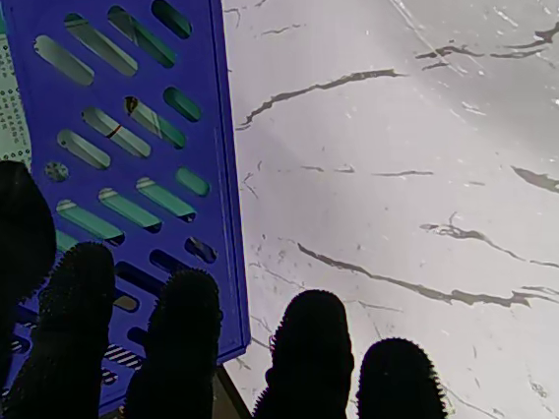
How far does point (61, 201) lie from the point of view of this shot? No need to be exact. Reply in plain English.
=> The range from the camera to point (61, 201) is 279 mm.
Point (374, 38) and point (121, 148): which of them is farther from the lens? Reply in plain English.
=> Between point (374, 38) and point (121, 148), the more distant from the lens is point (121, 148).
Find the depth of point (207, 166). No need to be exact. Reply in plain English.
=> Measured from the camera, point (207, 166) is 327 mm away.
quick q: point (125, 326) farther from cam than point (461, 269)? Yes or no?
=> Yes
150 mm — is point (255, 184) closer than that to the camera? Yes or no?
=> No
